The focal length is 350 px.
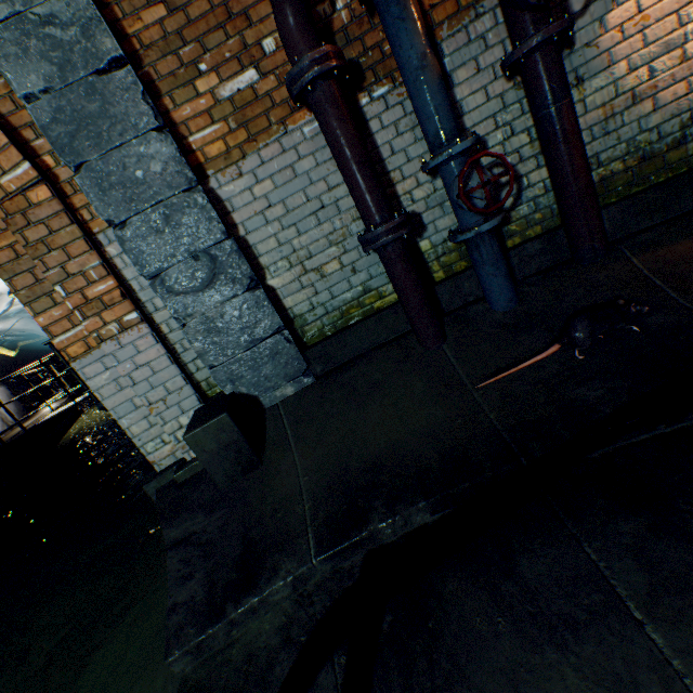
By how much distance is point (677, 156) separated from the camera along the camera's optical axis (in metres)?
2.30

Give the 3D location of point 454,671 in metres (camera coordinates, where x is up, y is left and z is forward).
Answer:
(-1.07, -0.35, 1.14)

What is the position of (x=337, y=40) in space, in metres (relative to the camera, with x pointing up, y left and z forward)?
(2.03, 0.06, 2.30)

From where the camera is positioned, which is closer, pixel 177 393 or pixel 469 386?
pixel 469 386

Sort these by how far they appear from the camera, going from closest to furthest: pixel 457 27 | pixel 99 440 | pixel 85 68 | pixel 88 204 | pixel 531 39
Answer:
pixel 531 39
pixel 85 68
pixel 457 27
pixel 88 204
pixel 99 440

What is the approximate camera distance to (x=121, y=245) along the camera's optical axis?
2330 mm

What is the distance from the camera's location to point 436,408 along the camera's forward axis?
7.20 ft

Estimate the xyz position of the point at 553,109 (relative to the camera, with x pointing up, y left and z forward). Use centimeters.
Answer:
(141, -123, 206)

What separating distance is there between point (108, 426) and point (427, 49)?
10.6 meters

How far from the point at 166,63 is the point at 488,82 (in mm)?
2149

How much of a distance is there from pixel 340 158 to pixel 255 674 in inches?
105

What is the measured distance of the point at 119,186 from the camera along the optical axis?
225 cm

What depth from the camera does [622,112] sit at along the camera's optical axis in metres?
2.27

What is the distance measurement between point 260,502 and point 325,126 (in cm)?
238

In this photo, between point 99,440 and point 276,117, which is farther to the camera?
point 99,440

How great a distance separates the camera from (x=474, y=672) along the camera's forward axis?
111 centimetres

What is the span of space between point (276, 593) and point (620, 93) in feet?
11.7

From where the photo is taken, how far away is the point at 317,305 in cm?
283

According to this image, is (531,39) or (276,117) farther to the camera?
(276,117)

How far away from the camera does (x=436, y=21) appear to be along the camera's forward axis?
223cm

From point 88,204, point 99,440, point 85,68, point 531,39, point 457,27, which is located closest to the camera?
point 531,39

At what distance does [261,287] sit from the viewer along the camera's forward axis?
8.50ft

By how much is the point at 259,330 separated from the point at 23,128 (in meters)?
1.96
